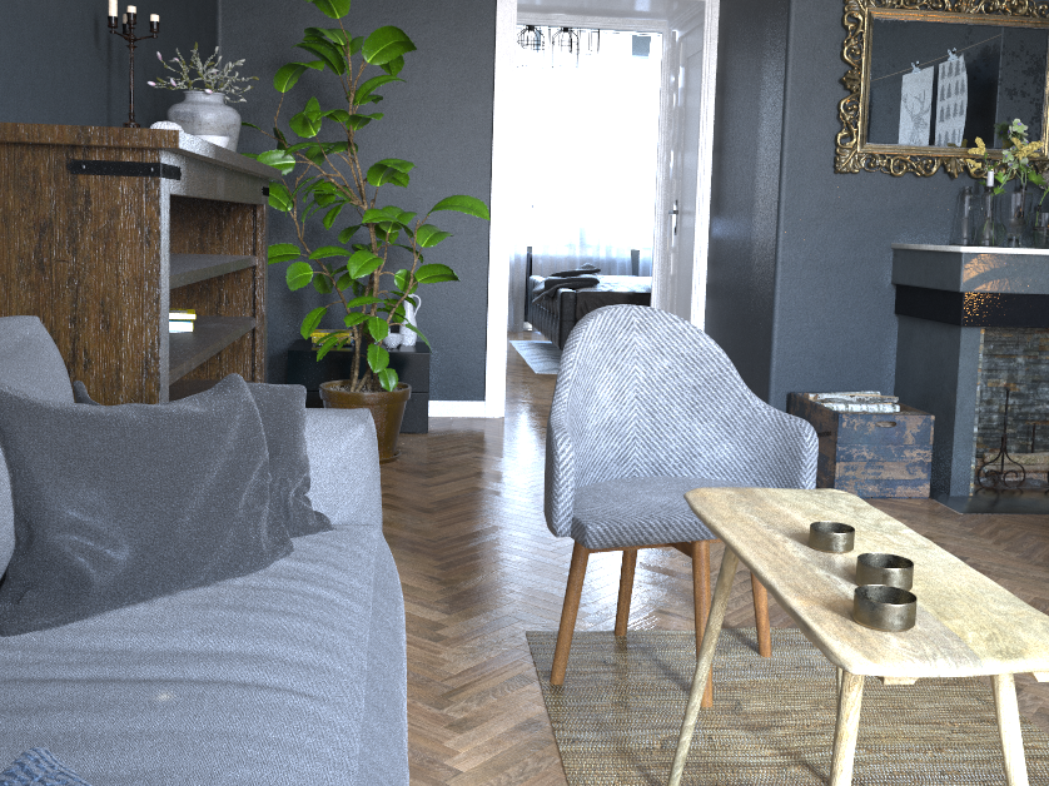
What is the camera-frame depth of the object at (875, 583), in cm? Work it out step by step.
Edges: (838, 522), (904, 631)
Real size across the line of sight ≈ 16.6 cm
Size in the image = √((904 - 838)² + (631 - 522)²) = 127 px
Focal length ≈ 1110 px
Distance from the camera = focal length · real size / size in the image = 1110 · 16.6 / 127 = 145.1 cm
